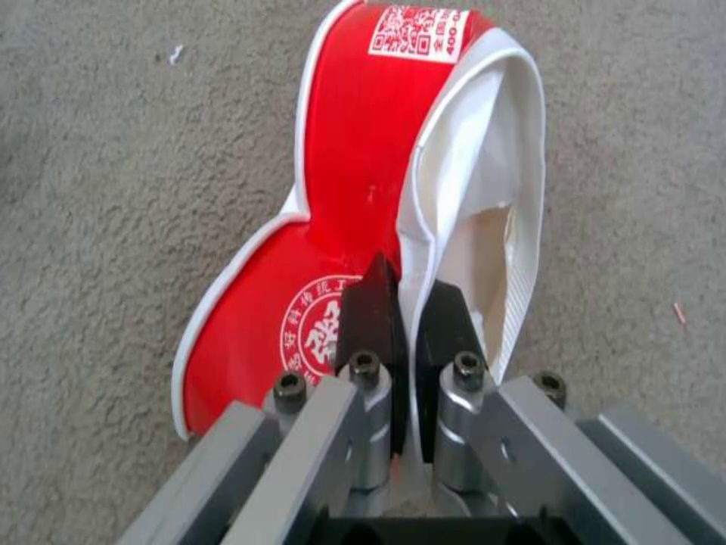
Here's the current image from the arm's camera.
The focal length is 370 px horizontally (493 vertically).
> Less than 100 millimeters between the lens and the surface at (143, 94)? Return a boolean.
false
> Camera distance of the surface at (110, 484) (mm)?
135 millimeters
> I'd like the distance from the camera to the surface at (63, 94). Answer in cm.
19.5 centimeters
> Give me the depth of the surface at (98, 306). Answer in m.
0.154 meters
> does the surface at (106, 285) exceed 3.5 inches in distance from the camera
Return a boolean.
true
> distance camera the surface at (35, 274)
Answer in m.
0.163 meters
